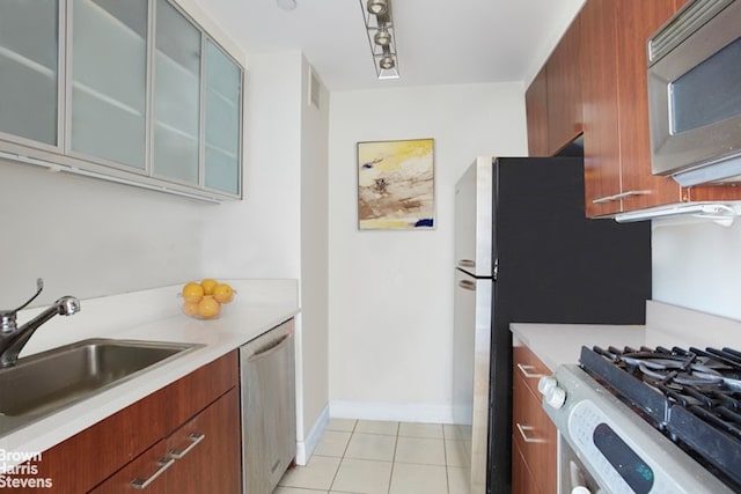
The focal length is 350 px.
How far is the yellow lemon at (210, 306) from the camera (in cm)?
177.1
